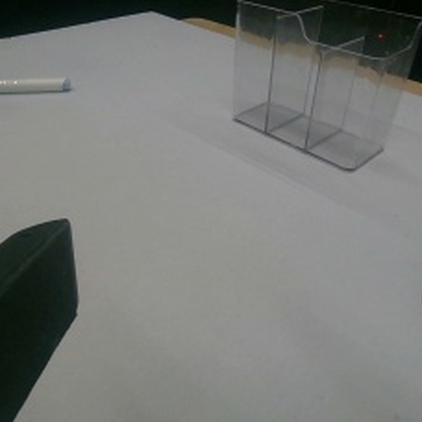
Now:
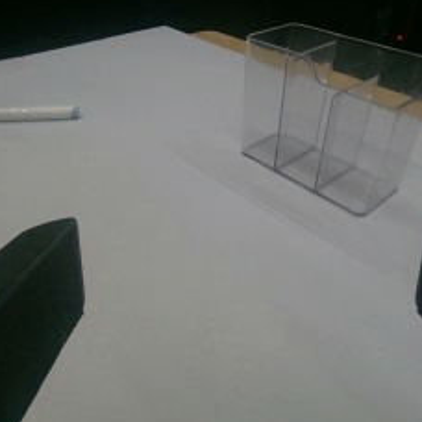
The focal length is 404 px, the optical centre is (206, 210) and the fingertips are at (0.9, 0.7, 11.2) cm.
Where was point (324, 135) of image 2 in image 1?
[311, 103]
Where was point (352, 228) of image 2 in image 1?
[343, 182]
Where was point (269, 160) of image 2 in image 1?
[260, 125]
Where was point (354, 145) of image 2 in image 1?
[340, 112]
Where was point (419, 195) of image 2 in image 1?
[404, 154]
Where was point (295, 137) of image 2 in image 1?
[284, 106]
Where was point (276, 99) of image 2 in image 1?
[265, 73]
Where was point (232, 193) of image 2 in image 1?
[225, 155]
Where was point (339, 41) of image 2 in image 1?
[326, 6]
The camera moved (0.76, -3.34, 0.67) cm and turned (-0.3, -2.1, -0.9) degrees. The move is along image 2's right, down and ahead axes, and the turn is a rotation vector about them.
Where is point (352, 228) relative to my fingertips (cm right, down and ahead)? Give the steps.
Same point in image 1: (343, 182)
Lens distortion: small
With the camera's turn undone = (343, 182) rotated by (0.3, 2.1, 0.9) degrees = (360, 182)
Shift in y = 182 - 228 = -46 px
Pixels from centre = 182 - 210 = -28 px
Depth = (focal length * move down - pixels from centre * move ahead) / shift = (404 * (-3.34) - (-28) * 0.67) / (-46) = (-1349.36 - (-18.76)) / (-46) = -1330.6 / (-46) = 28.9 cm
Right of the camera = (x - centre x) * depth / focal length = (352 - 206) * 28.9 / 404 = 10.4 cm
Down from the camera = (y - centre y) * depth / focal length = (228 - 210) * 28.9 / 404 = 1.3 cm
From the fingertips = (right, down, depth) - fingertips = (10.4, 1.3, 28.9) - (0.9, 0.7, 11.2) = (9.5, 0.6, 17.7) cm
Between the fingers? no
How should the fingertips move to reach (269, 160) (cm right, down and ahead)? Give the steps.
Same point in image 1: (260, 125)
Lens distortion: small
With the camera's turn undone = (260, 125) rotated by (0.3, 2.1, 0.9) degrees = (277, 123)
Shift in y = 123 - 160 = -37 px
Pixels from centre = 123 - 210 = -87 px
Depth = (focal length * move down - pixels from centre * move ahead) / shift = (404 * (-3.34) - (-87) * 0.67) / (-37) = (-1349.36 - (-58.29)) / (-37) = -1291.07 / (-37) = 34.9 cm
Right of the camera = (x - centre x) * depth / focal length = (269 - 206) * 34.9 / 404 = 5.4 cm
Down from the camera = (y - centre y) * depth / focal length = (160 - 210) * 34.9 / 404 = -4.3 cm
From the fingertips = (right, down, depth) - fingertips = (5.4, -4.3, 34.9) - (0.9, 0.7, 11.2) = (4.5, -5.0, 23.7) cm
Between the fingers? no
